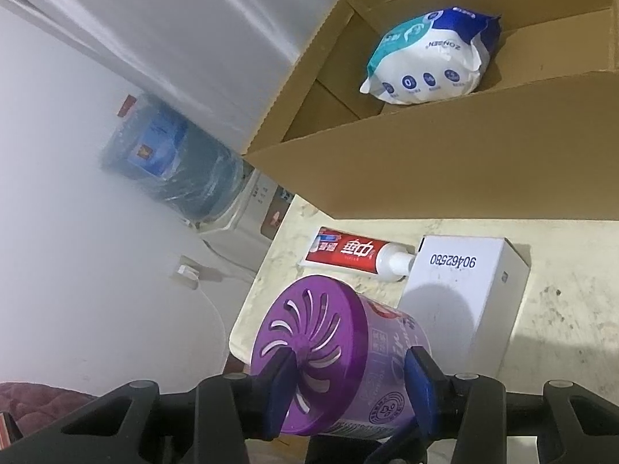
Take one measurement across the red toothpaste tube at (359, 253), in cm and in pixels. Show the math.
Actual span ≈ 2.7 cm
Opposite edges: (356, 271), (363, 236)
Span in the image = √((363 - 356)² + (271 - 236)²) = 36 px
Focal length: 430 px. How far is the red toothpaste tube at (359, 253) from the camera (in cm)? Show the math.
Distance from the camera = focal length · actual span / span in the image = 430 · 2.7 / 36 = 32.2 cm
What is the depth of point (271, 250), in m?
0.455
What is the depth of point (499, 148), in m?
0.192
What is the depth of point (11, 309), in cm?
87.5
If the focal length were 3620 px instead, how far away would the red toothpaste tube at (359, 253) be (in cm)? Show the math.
Distance from the camera = focal length · actual span / span in the image = 3620 · 2.7 / 36 = 271.5 cm
